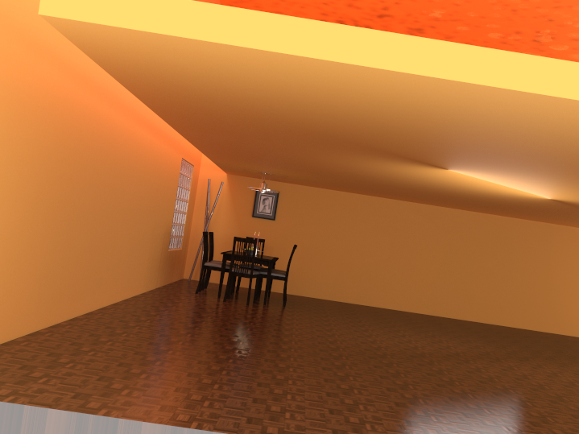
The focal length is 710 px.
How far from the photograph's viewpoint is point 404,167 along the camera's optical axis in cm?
678

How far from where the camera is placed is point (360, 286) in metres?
11.1

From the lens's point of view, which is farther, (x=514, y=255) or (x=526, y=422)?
(x=514, y=255)

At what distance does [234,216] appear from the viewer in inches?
441

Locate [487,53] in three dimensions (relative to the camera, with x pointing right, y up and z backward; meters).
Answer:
(0.89, 0.73, -3.20)

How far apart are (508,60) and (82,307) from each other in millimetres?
4160

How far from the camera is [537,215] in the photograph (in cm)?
993

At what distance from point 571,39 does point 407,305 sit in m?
4.55

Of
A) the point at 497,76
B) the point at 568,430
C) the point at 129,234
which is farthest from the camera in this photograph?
the point at 129,234

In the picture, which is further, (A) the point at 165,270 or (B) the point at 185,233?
(B) the point at 185,233

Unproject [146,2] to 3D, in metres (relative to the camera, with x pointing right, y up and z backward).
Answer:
(-0.63, 0.94, -3.23)

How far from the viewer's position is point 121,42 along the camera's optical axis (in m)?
3.51

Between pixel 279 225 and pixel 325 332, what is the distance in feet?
13.7

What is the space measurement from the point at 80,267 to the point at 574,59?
8.27 meters

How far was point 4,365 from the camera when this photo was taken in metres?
3.88

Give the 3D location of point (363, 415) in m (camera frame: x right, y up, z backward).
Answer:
(0.41, -1.09, -3.86)

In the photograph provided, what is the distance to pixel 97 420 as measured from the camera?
3180mm

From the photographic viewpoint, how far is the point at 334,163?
24.0ft

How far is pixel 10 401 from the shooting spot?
3213mm

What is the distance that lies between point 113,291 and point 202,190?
444 cm

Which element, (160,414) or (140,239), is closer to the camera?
(160,414)

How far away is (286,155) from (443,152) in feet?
7.26

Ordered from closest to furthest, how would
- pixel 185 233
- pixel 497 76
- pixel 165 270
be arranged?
pixel 497 76 → pixel 165 270 → pixel 185 233
